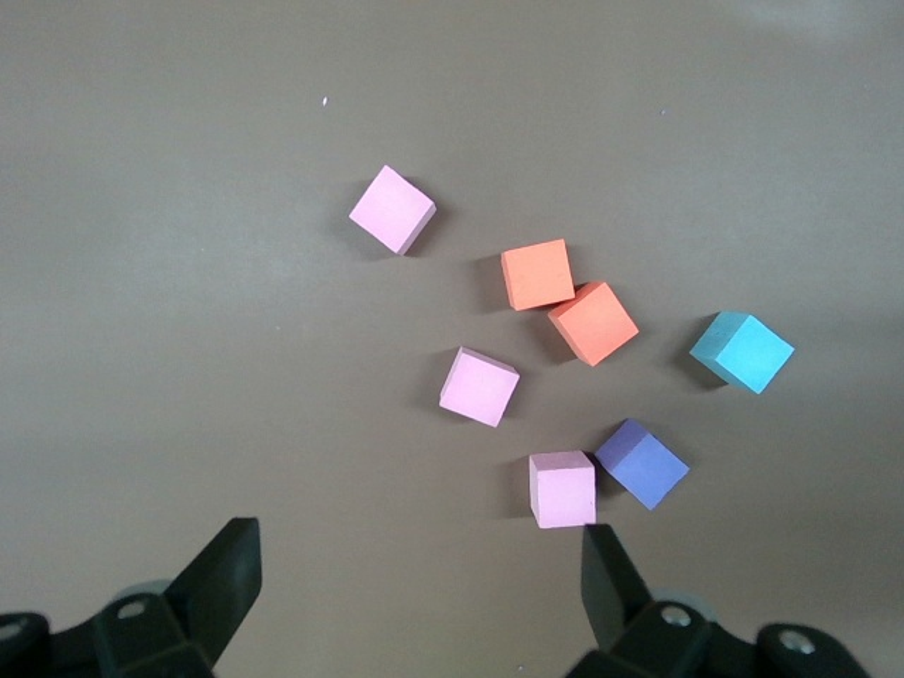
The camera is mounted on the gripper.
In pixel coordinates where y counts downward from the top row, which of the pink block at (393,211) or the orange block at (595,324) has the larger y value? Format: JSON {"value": "the orange block"}
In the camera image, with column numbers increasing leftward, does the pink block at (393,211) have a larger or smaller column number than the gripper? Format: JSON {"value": "larger"}
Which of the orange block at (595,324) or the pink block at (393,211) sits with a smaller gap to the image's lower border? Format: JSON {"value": "the orange block"}
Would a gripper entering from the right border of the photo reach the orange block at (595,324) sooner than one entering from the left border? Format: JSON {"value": "yes"}
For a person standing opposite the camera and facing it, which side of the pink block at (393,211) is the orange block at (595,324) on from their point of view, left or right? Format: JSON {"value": "left"}
